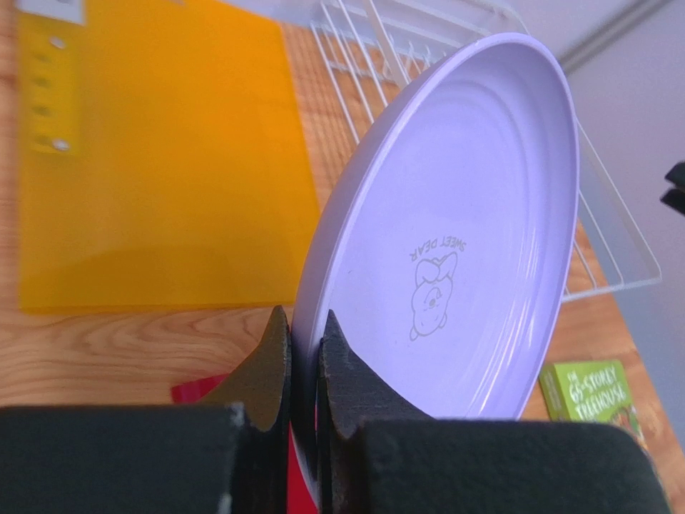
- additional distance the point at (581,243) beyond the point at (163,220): 38.0 centimetres
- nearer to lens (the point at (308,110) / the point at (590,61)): the point at (308,110)
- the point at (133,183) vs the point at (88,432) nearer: the point at (88,432)
